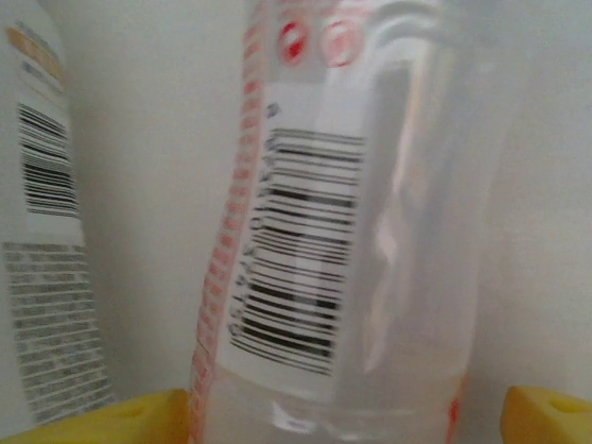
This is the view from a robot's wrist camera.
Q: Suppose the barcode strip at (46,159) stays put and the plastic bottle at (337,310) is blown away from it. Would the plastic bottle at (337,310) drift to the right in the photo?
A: yes
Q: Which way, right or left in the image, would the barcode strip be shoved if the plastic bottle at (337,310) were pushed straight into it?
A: left
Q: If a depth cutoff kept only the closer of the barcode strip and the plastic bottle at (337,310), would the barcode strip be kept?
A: no
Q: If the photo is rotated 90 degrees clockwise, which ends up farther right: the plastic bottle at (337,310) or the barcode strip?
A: the barcode strip
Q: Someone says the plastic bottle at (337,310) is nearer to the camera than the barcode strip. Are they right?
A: yes
